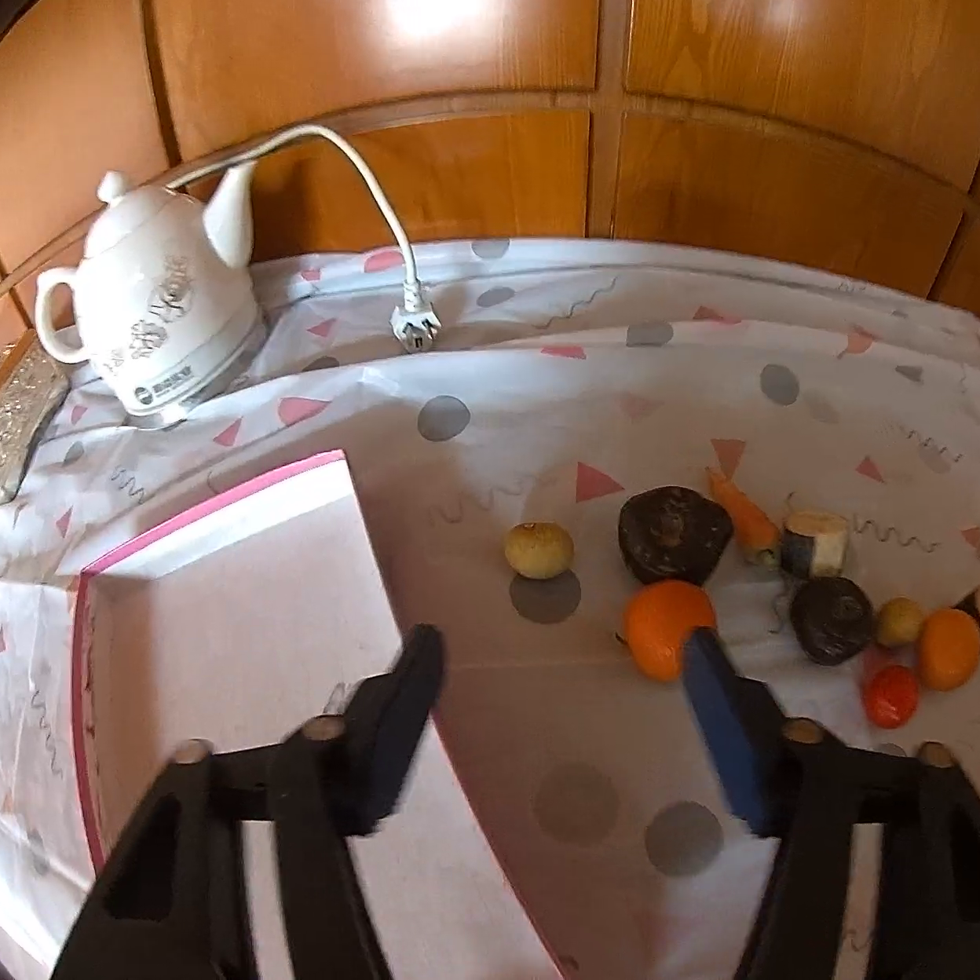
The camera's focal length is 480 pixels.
Set the gripper width for the yellow round fruit seen at (x=539, y=550): how wide is it in cm? Just the number.
Answer: 3.0
Depth to the carrot seen at (x=743, y=513), please. Use cm. Just the number.
Answer: 22.1
Tell me which of the white electric kettle seen at (x=166, y=321) and the small red fruit seen at (x=890, y=696) sits nearer to the lens.
Answer: small red fruit
The orange seen at (x=664, y=627) or the yellow round fruit seen at (x=539, y=550), farther from camera?
Answer: yellow round fruit
What is the depth value of the pink-rimmed tray seen at (x=252, y=588) in cm? Just the number.
Answer: 19.7
